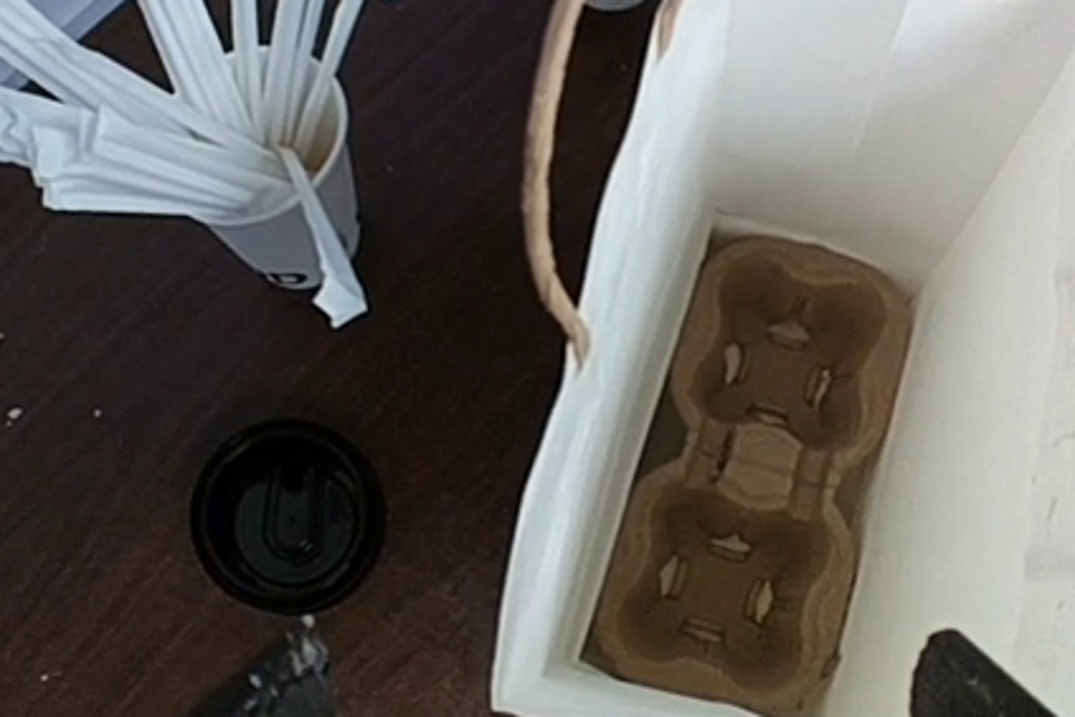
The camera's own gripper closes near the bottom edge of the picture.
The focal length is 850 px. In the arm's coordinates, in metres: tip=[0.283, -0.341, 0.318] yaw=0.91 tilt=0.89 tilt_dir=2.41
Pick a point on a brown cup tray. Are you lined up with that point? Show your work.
Brown cup tray: at (756, 469)
Where the gripper would land, going straight down: (568, 649)
Gap right in the picture: about 0.082 m
Gap up in the picture: about 0.080 m
Picture right, in the arm's axes = (cos(yaw), sin(yaw)) = (cos(0.91), sin(0.91)) = (0.614, 0.790)
Picture up, in the arm's axes = (-sin(yaw), cos(yaw)) = (-0.790, 0.614)
Move = gap right * picture right + gap up * picture up = 0.082 * (0.614, 0.790) + 0.080 * (-0.790, 0.614) = (-0.013, 0.114) m
Goal = tip + move = (0.283, -0.341) + (-0.013, 0.114) = (0.270, -0.227) m
Length of the move = sqrt((-0.013)^2 + 0.114^2) = 0.115 m
Lined up (within 0.02 m)? 0.115 >= 0.02, so no
